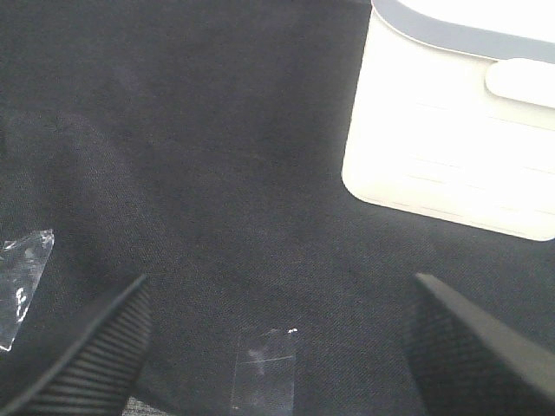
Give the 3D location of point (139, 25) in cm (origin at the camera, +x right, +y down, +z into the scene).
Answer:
(-16.6, -20.1, 52.4)

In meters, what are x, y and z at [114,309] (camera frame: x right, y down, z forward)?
(-0.036, 0.025, 0.095)

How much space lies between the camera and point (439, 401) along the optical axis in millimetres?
95

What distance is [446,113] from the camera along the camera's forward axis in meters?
0.293

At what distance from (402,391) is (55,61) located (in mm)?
469

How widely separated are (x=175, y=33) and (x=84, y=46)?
0.103 m

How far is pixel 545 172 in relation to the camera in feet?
1.038

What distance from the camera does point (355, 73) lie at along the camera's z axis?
507 millimetres

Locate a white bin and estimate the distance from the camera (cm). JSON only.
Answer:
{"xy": [451, 121], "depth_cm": 29.7}

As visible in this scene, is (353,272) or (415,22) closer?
(415,22)

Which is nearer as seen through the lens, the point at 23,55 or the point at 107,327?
the point at 107,327

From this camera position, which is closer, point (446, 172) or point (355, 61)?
point (446, 172)

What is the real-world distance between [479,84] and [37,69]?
1.426ft

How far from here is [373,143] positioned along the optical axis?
33.7 cm

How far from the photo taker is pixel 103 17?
1.727 ft

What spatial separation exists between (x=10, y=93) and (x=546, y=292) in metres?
0.537

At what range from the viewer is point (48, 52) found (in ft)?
1.592

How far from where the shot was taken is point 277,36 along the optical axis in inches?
20.99
